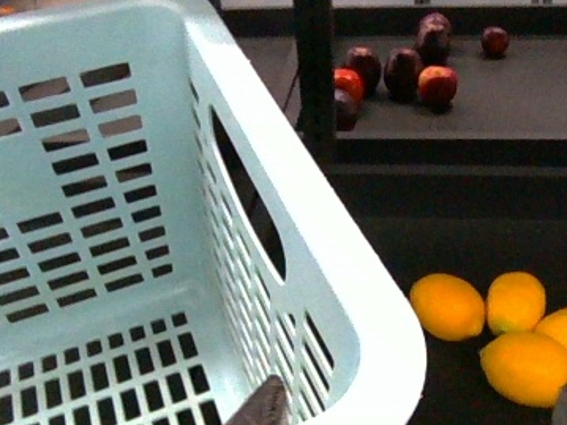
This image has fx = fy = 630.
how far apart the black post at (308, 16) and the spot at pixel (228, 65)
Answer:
58.0 cm
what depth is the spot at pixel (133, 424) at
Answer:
39.1 cm
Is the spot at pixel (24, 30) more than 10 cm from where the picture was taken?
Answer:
yes
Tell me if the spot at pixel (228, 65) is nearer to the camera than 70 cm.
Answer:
yes
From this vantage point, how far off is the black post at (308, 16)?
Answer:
83.6 cm
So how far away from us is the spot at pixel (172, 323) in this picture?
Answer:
42.9 cm
